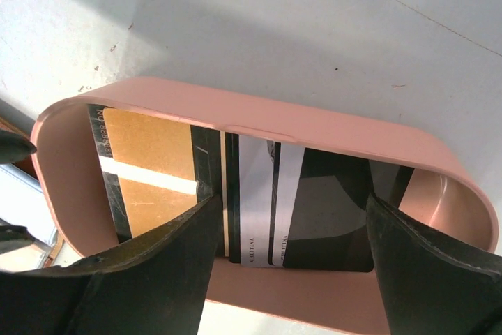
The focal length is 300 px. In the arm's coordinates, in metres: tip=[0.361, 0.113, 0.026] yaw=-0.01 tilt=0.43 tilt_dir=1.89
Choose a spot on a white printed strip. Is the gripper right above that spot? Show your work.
White printed strip: at (255, 174)
Where the gripper would land: (292, 201)
Error right in the picture ≈ -0.018 m
Error up in the picture ≈ 0.016 m
Picture right, in the arm's axes = (cos(yaw), sin(yaw)) = (cos(-0.01), sin(-0.01)) = (1.000, -0.010)
Picture up, in the arm's axes = (-sin(yaw), cos(yaw)) = (0.010, 1.000)
Move = error right × picture right + error up × picture up = -0.018 × (1.000, -0.010) + 0.016 × (0.010, 1.000) = (-0.018, 0.016) m
Goal = tip + move = (0.361, 0.113) + (-0.018, 0.016) = (0.343, 0.129) m
Distance to move = √((-0.018)² + 0.016²) = 0.024 m
Lined up (within 0.02 m)? 0.024 ≥ 0.02, so no
